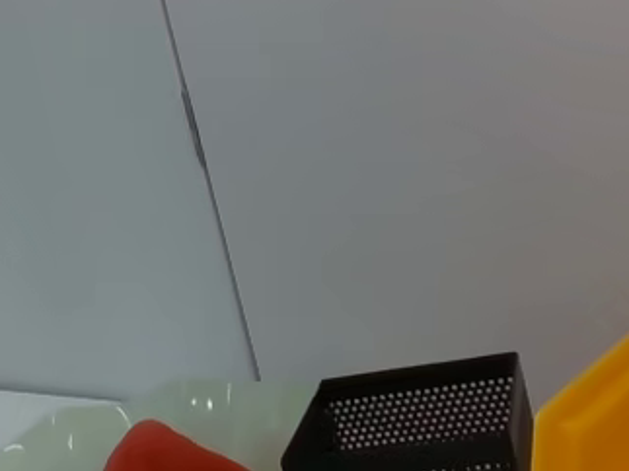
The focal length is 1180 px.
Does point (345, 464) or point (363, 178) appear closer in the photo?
point (345, 464)

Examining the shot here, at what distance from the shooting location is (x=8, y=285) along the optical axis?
0.870m

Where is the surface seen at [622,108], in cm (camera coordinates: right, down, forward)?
(12.7, -5.3, 50.7)

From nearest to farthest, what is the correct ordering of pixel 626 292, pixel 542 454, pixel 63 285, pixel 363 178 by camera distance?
pixel 542 454 < pixel 626 292 < pixel 363 178 < pixel 63 285

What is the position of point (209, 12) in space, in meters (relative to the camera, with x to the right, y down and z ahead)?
(-0.058, -0.122, 0.644)

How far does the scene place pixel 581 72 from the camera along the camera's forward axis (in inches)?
20.22

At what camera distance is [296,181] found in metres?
0.642

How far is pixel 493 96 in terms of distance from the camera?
0.545 meters

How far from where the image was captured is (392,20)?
1.862ft

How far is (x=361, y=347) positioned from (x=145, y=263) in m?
0.175

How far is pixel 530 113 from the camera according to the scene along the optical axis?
0.535m

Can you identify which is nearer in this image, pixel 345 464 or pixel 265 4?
pixel 345 464

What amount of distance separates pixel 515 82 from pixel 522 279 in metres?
0.094

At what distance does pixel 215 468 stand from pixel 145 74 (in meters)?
0.271

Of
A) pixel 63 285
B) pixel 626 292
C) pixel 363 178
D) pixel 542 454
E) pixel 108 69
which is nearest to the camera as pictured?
pixel 542 454

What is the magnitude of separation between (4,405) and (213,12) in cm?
39.0

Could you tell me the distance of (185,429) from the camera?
2.042ft

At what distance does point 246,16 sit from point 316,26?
0.048m

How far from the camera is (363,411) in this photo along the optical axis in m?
0.427

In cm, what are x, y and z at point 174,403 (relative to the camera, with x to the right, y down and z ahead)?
(-7.6, 9.1, 63.4)

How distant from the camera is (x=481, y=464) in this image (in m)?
0.353

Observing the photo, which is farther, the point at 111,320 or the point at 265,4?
the point at 111,320

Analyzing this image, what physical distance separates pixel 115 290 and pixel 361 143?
0.254 m
